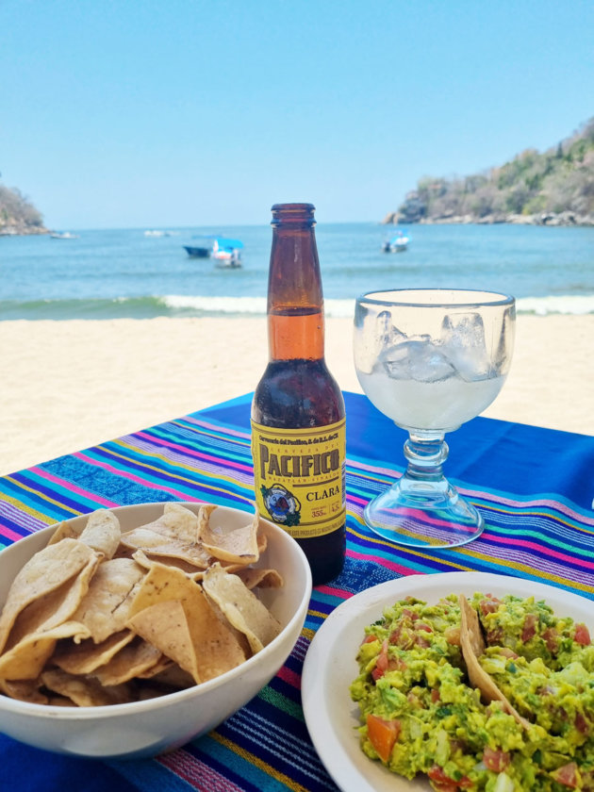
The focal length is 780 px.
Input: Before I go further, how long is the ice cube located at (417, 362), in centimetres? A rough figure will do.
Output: Roughly 5 cm.
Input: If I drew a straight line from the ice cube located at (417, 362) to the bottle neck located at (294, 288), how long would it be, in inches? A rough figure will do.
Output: The distance is about 4 in.
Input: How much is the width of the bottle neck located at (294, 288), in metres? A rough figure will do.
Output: Approximately 0.03 m.
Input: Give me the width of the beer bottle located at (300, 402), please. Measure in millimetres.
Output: 53 mm, roughly.
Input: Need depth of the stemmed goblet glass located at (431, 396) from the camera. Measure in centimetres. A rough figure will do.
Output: Around 51 cm.
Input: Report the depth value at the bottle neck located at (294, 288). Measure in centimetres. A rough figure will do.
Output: Around 47 cm.
